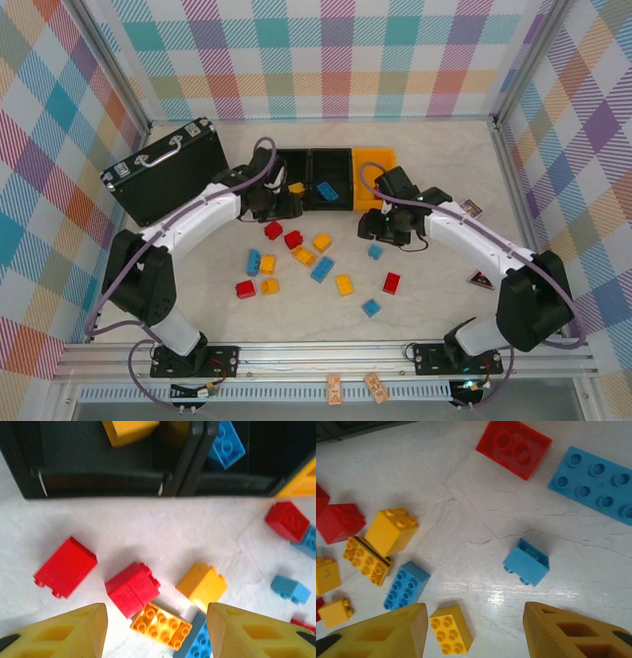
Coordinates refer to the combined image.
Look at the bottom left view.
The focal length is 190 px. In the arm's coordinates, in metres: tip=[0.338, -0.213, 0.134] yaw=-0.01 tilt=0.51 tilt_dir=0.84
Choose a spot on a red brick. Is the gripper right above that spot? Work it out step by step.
Red brick: pixel (132, 589)
Where the gripper would land: (117, 567)
Gap right in the image ≈ 0.008 m
Gap up in the image ≈ -0.015 m
Image right, in the arm's axes = (cos(yaw), sin(yaw)) = (cos(-0.01), sin(-0.01)) = (1.000, -0.010)
Image up, in the arm's axes = (-sin(yaw), cos(yaw)) = (0.010, 1.000)
Move = gap right × image right + gap up × image up = 0.008 × (1.000, -0.010) + (-0.015) × (0.010, 1.000) = (0.008, -0.015) m
Target = tip + move = (0.338, -0.213) + (0.008, -0.015) = (0.346, -0.228) m
Distance to move = √(0.008² + (-0.015)²) = 0.017 m
Lined up (within 0.02 m)? 0.017 < 0.02, so yes
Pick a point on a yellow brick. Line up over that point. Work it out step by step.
Yellow brick: pixel (202, 584)
Where the gripper would land: (117, 567)
Gap right in the image ≈ 0.080 m
Gap up in the image ≈ -0.018 m
Image right, in the arm's axes = (cos(yaw), sin(yaw)) = (cos(-0.01), sin(-0.01)) = (1.000, -0.010)
Image up, in the arm's axes = (-sin(yaw), cos(yaw)) = (0.010, 1.000)
Move = gap right × image right + gap up × image up = 0.080 × (1.000, -0.010) + (-0.018) × (0.010, 1.000) = (0.080, -0.019) m
Target = tip + move = (0.338, -0.213) + (0.080, -0.019) = (0.418, -0.232) m
Distance to move = √(0.080² + (-0.019)²) = 0.082 m
Lined up before the move (within 0.02 m)? 0.082 ≥ 0.02, so no
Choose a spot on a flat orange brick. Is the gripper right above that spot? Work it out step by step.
Flat orange brick: pixel (161, 625)
Where the gripper would land: (117, 567)
Gap right in the image ≈ 0.041 m
Gap up in the image ≈ -0.063 m
Image right, in the arm's axes = (cos(yaw), sin(yaw)) = (cos(-0.01), sin(-0.01)) = (1.000, -0.010)
Image up, in the arm's axes = (-sin(yaw), cos(yaw)) = (0.010, 1.000)
Move = gap right × image right + gap up × image up = 0.041 × (1.000, -0.010) + (-0.063) × (0.010, 1.000) = (0.040, -0.063) m
Target = tip + move = (0.338, -0.213) + (0.040, -0.063) = (0.378, -0.276) m
Distance to move = √(0.040² + (-0.063)²) = 0.075 m
Lined up (within 0.02 m)? 0.075 ≥ 0.02, so no
